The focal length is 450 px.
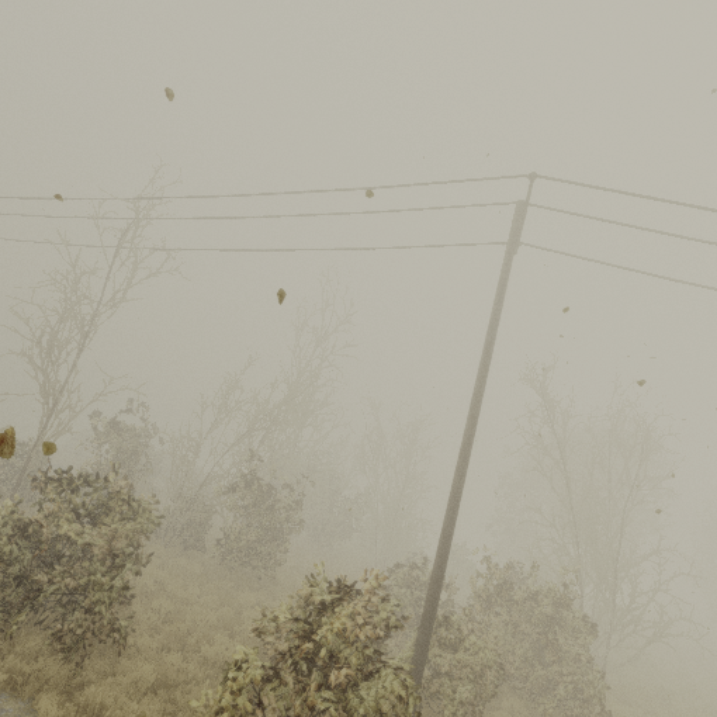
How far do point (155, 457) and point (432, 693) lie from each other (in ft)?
76.8

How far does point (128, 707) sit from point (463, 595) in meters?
21.4

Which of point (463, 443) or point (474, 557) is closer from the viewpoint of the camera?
point (463, 443)

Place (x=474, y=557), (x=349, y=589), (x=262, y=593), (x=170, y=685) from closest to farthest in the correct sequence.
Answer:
(x=349, y=589) → (x=170, y=685) → (x=262, y=593) → (x=474, y=557)

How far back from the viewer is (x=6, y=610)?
8185 millimetres

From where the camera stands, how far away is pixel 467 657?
8719 mm

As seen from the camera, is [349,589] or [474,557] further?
[474,557]

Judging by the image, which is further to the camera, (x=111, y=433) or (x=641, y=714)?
(x=111, y=433)

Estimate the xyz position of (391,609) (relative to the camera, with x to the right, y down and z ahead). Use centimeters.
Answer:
(52, 404, 687)

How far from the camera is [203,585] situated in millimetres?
13631

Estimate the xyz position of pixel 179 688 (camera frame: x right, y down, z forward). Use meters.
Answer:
(-3.15, 5.82, 7.34)

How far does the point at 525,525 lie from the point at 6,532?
33.3 meters

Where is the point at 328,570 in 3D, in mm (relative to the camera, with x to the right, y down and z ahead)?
(-1443, 10096, 20387)

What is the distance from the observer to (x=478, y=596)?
39.1 ft

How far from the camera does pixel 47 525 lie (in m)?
7.53

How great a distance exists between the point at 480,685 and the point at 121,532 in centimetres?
838

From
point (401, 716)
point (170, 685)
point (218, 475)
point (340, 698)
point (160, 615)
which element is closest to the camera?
point (401, 716)

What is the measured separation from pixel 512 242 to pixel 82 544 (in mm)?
11290

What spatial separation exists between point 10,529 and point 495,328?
1082 cm

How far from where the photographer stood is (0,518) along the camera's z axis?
821 cm

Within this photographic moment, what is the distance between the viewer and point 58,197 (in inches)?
102

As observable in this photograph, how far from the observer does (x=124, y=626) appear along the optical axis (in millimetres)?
8661

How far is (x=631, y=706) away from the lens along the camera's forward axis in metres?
14.2
